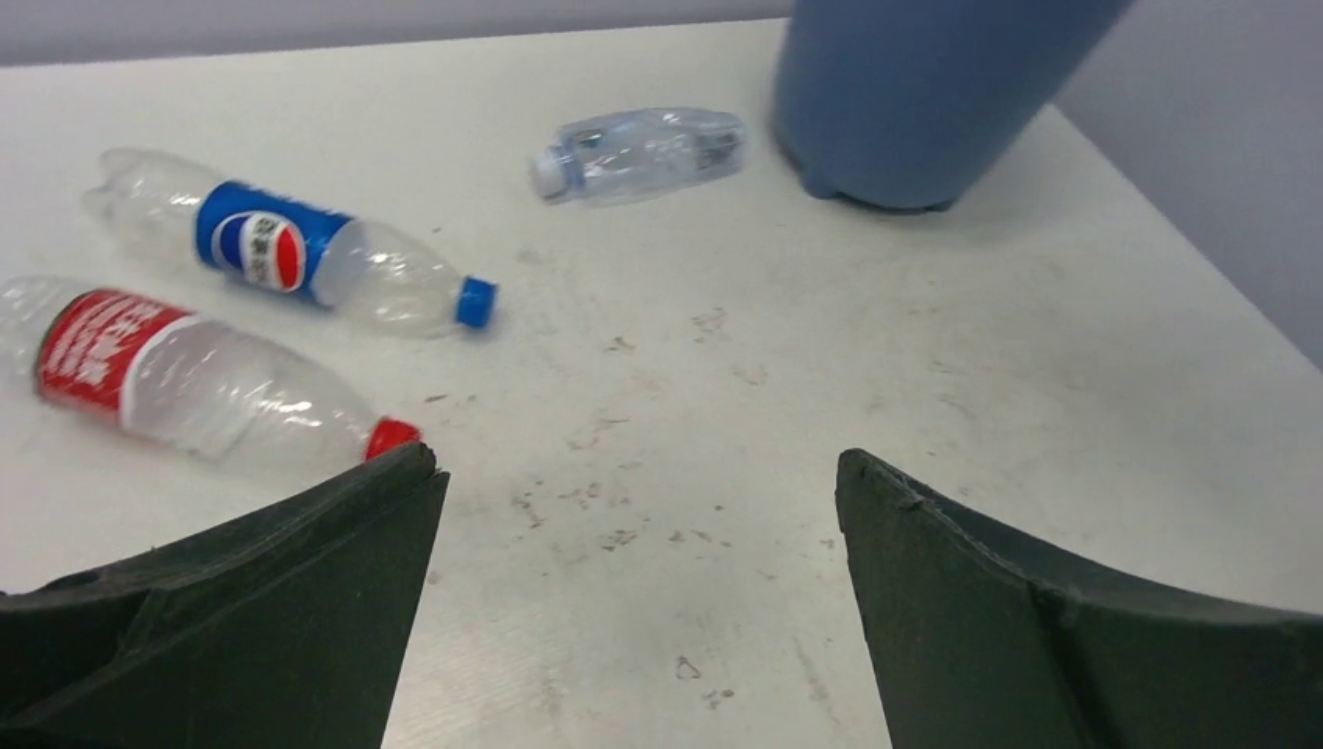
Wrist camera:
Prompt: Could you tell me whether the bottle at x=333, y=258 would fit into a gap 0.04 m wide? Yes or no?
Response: no

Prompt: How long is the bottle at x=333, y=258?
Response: ~22.8 cm

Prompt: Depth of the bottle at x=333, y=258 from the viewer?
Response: ~39.3 cm

